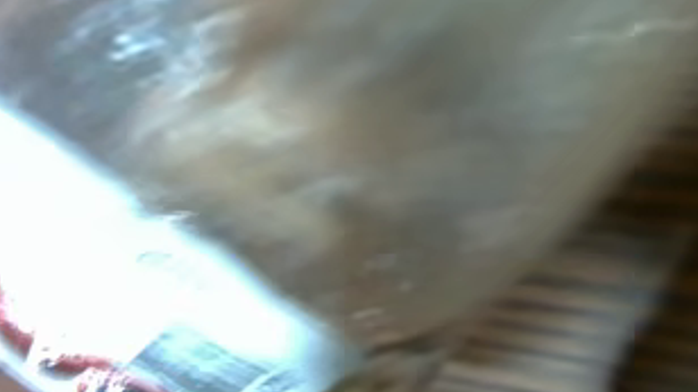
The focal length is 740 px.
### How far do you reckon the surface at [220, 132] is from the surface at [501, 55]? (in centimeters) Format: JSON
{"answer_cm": 3.7}

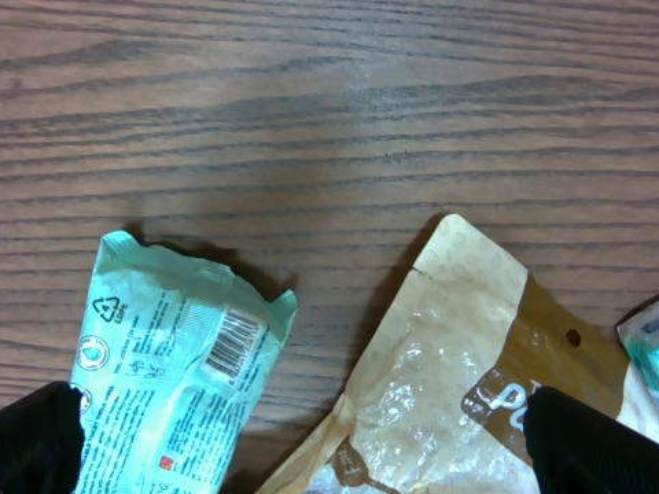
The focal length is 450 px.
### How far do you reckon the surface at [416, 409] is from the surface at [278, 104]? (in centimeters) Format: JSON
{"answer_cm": 12.8}

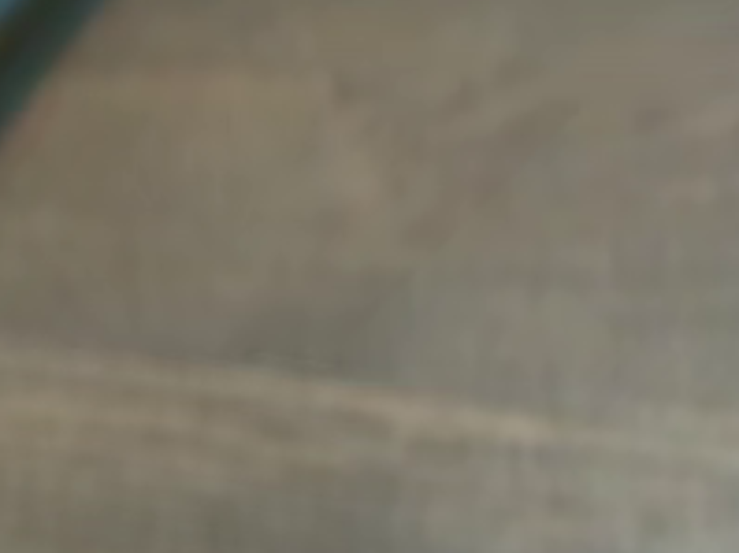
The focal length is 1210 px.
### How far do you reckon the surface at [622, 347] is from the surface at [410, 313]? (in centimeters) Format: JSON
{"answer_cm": 5.0}

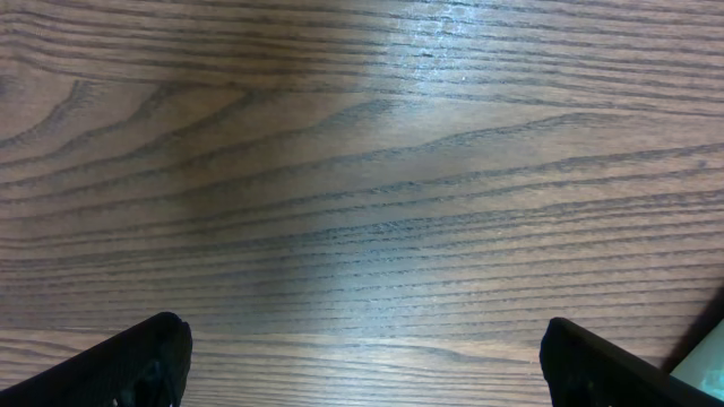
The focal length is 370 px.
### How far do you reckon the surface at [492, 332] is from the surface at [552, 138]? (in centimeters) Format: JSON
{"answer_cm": 10.3}

